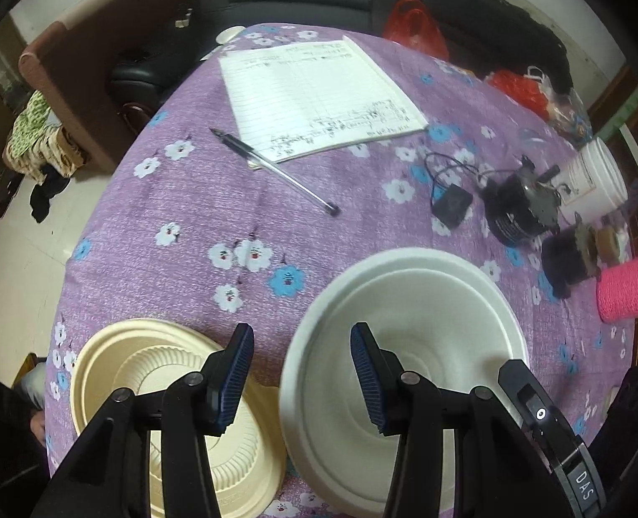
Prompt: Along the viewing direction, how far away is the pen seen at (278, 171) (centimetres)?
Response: That's 19cm.

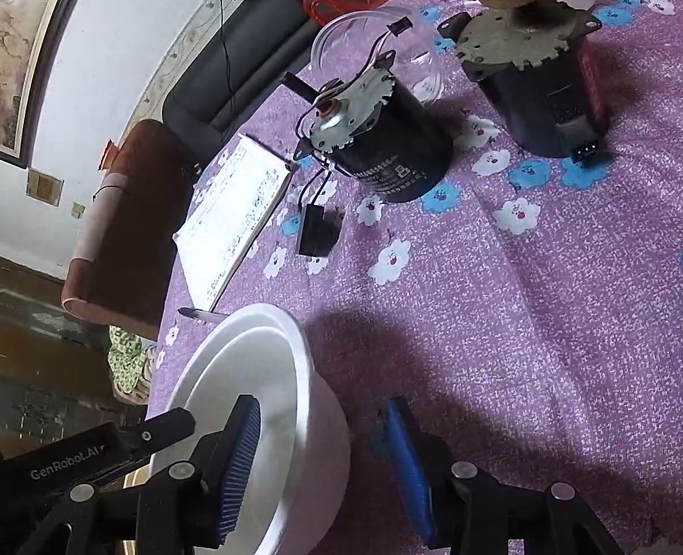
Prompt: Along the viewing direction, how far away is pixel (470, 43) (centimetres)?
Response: That's 10cm.

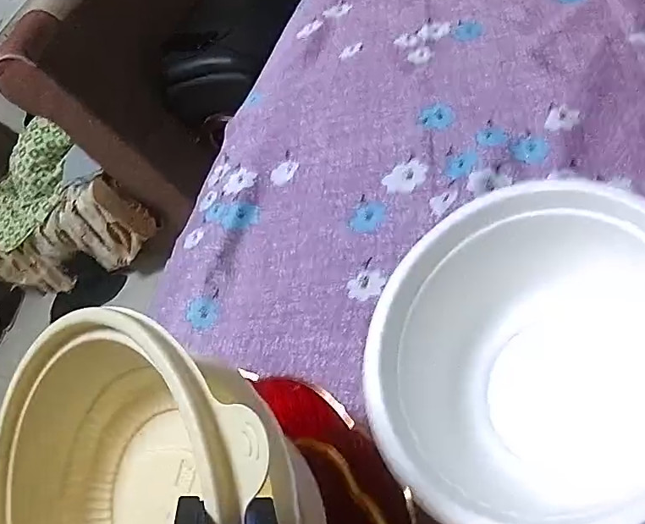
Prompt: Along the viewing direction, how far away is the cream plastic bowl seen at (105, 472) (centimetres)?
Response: That's 18cm.

